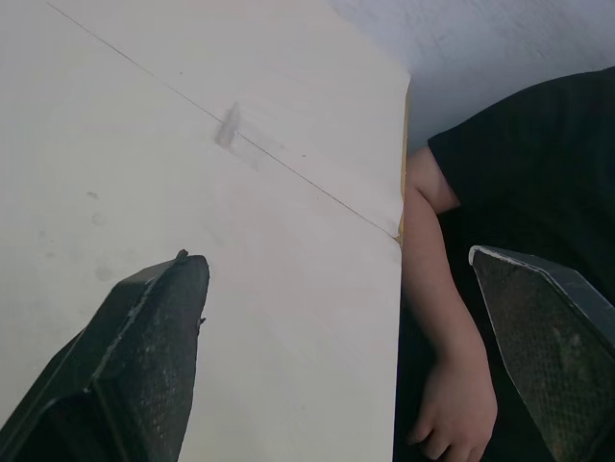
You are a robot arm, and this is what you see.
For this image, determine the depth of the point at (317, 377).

~196 mm

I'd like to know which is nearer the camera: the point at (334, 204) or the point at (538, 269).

The point at (538, 269)

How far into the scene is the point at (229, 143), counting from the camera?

~269 mm

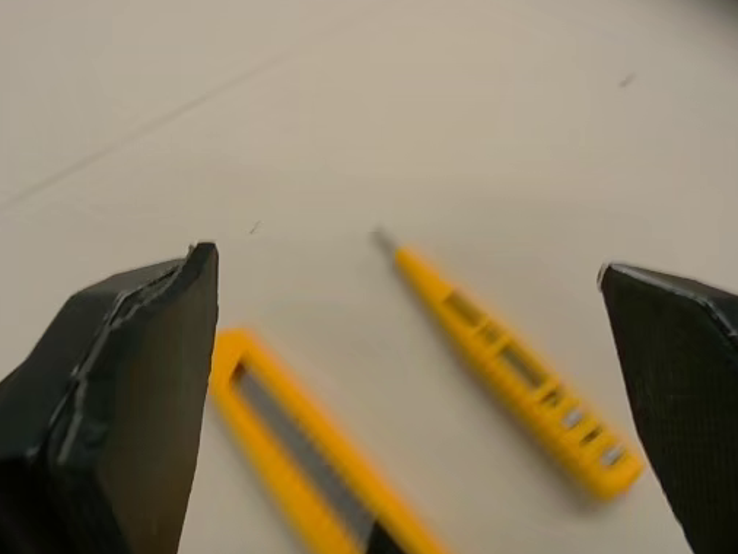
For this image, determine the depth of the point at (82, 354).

~63 mm

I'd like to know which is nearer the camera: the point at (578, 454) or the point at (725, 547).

The point at (725, 547)

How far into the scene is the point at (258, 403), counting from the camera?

~211 mm

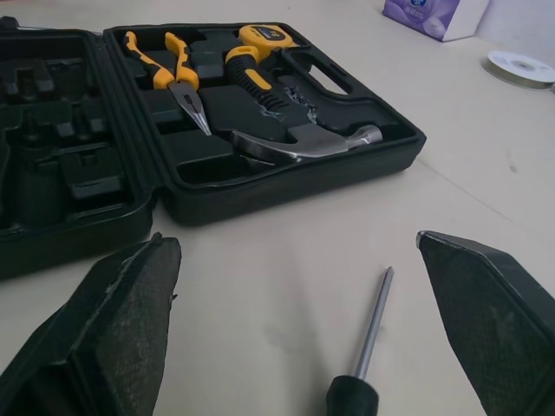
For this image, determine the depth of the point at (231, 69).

~288 mm

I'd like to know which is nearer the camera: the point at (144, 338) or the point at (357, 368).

The point at (144, 338)

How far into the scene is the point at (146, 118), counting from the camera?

~217 mm

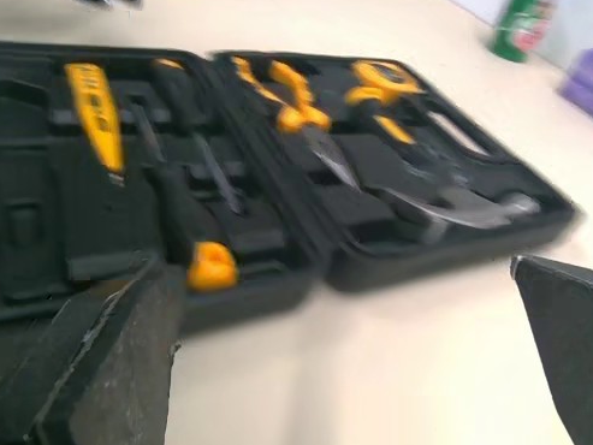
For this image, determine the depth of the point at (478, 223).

~266 mm

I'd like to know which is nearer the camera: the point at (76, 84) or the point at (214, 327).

The point at (214, 327)

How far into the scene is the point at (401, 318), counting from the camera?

~233 mm

